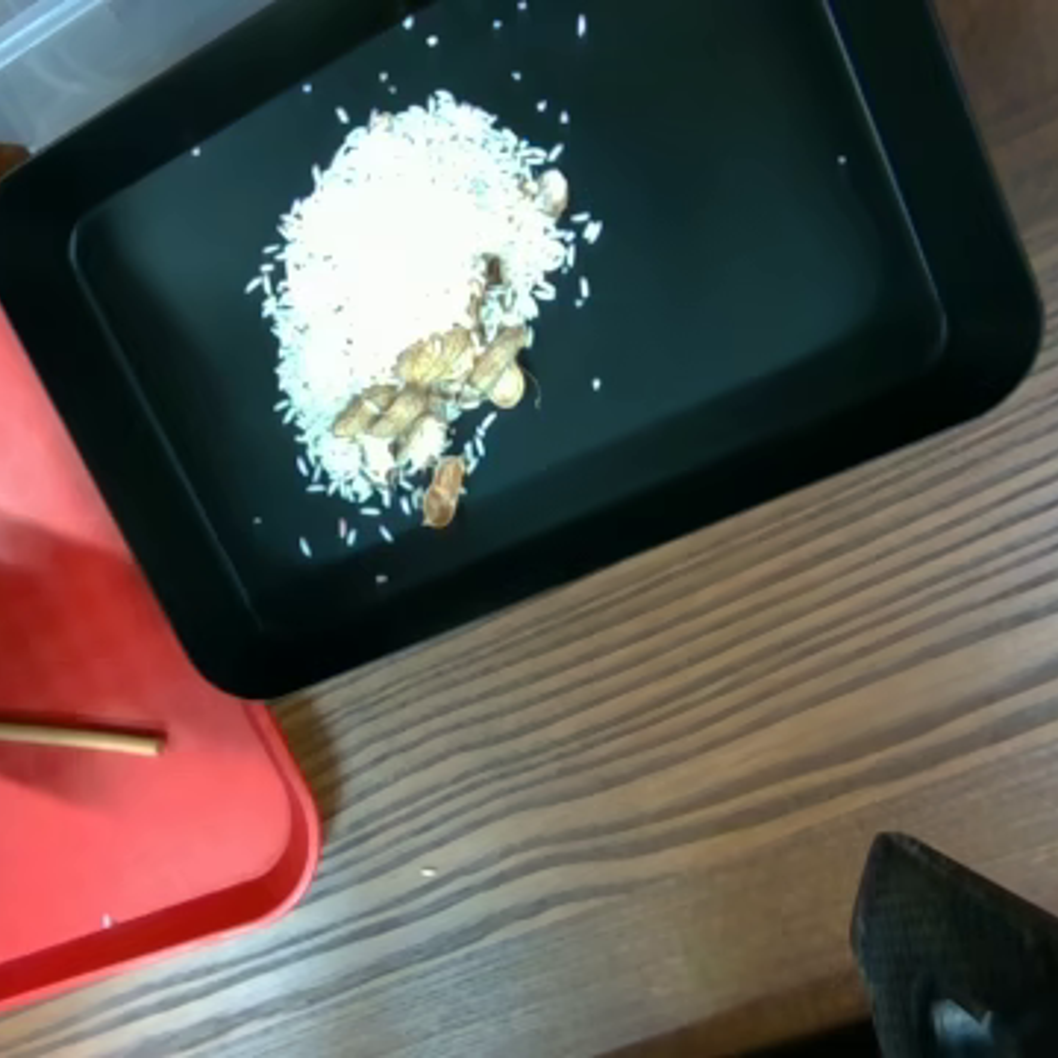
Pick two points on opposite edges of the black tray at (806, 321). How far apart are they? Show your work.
Actual size ~ 27.0 cm
Edges: (71, 433), (954, 76)
Size in pixels = sqrt((954 - 71)**2 + (433 - 76)**2) = 952 px
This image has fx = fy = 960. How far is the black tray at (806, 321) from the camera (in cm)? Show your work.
Distance from the camera = focal length * actual size / size in pixels = 960 * 27.0 / 952 = 27.2 cm
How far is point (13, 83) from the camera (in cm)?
24.0
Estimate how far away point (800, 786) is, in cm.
32.9
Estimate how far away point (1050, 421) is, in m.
0.287
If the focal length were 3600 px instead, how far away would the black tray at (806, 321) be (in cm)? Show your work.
Distance from the camera = focal length * actual size / size in pixels = 3600 * 27.0 / 952 = 102.1 cm
